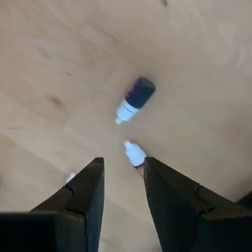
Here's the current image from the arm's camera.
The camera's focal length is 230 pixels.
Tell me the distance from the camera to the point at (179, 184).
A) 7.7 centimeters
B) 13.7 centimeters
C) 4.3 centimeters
A)
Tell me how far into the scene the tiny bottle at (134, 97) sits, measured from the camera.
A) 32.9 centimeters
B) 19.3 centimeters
B)
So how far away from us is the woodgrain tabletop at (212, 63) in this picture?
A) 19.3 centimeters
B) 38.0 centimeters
A)
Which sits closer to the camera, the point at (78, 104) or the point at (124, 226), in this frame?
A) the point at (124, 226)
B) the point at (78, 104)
B)
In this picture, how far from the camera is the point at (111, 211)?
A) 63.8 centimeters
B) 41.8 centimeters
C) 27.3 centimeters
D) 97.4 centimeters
C)
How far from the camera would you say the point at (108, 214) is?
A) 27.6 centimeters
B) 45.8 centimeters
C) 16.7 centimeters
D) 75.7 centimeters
A)
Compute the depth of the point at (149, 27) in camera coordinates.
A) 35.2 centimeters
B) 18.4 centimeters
B)
